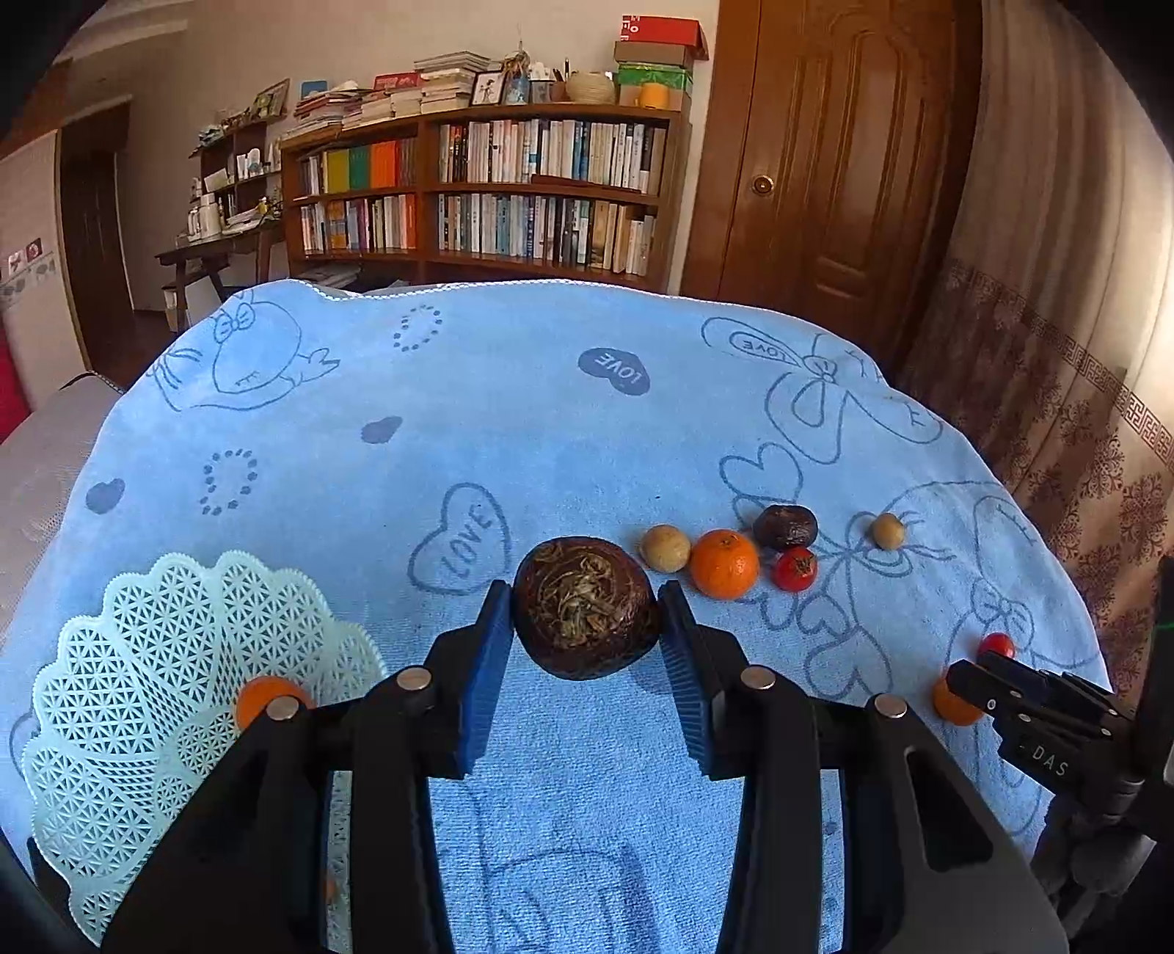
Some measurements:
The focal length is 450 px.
Input: Determine the physical width of the tan round fruit at column 664, row 547. [cm] Use a full sentence.
Output: The breadth of the tan round fruit at column 664, row 547 is about 2.8 cm.
Input: So how far away from us is the dark wrinkled fruit at column 784, row 526 in this picture? [cm] Use a full sentence.
Output: Along the camera's viewing axis, the dark wrinkled fruit at column 784, row 526 is 25.3 cm out.
Input: which one closer to camera, the blue towel or the small tomato? Use a full sentence.
Output: From the camera's viewpoint, the closer of the blue towel and the small tomato is the small tomato.
Input: Work out how far the blue towel at column 513, row 411 is from the mandarin at column 723, row 564. [cm] Use a full sentence.
Output: Measured point to point, the blue towel and the mandarin are 19.9 cm apart.
